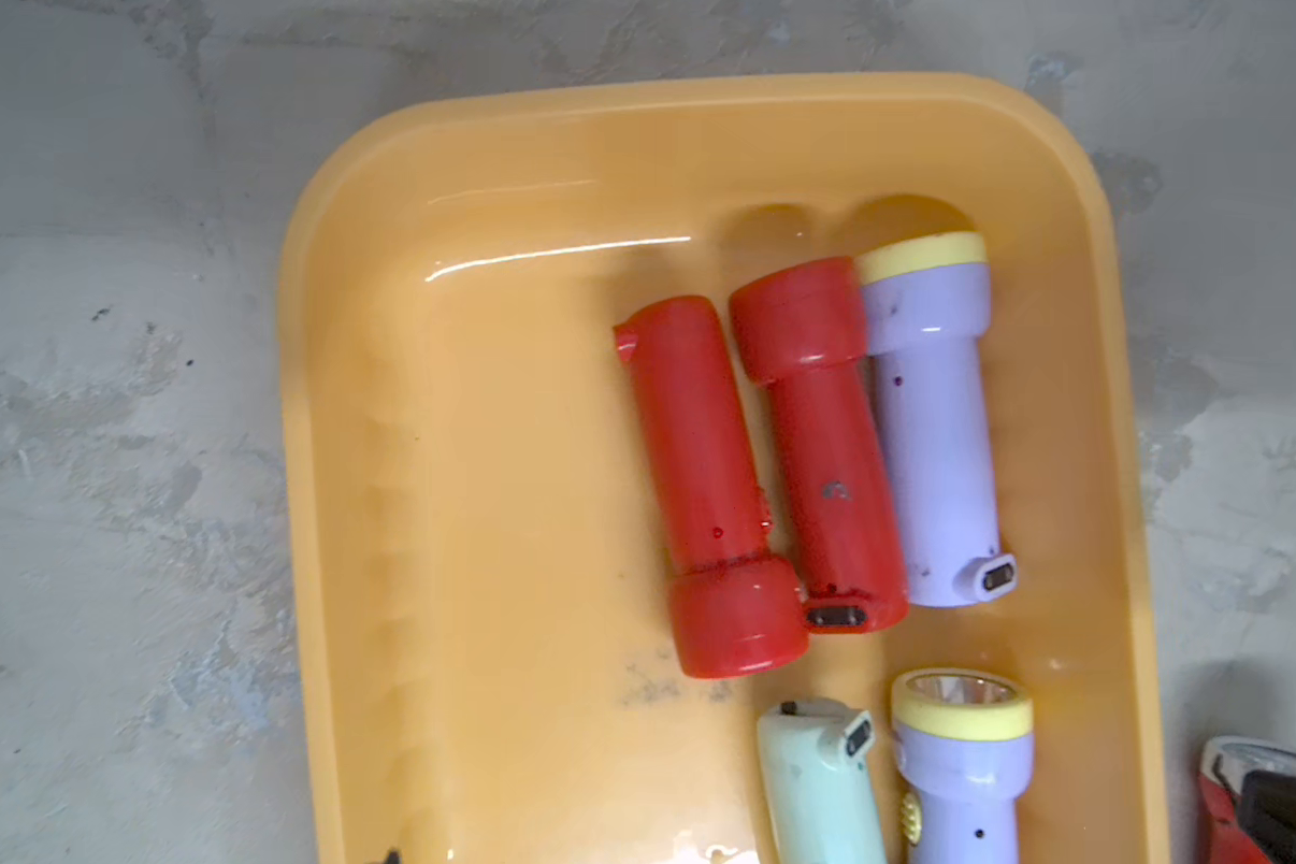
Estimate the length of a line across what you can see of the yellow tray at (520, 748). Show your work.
Actual size ≈ 24.9 cm
Opposite edges: (302, 669), (1148, 606)
Size in pixels = √((1148 − 302)² + (669 − 606)²) = 848 px
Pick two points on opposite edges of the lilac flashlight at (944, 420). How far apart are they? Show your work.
Actual size ≈ 3.6 cm
Opposite edges: (879, 429), (986, 415)
Size in pixels = √((986 − 879)² + (429 − 415)²) = 108 px
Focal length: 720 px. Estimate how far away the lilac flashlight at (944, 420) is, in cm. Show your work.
Depth = focal length × actual size ÷ size in pixels = 720 × 3.6 ÷ 108 = 24.0 cm
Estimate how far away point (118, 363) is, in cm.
26.0
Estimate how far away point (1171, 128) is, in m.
0.287
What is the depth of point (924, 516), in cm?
25.1
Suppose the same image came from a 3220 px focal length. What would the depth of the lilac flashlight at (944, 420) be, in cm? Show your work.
Depth = focal length × actual size ÷ size in pixels = 3220 × 3.6 ÷ 108 = 107.3 cm
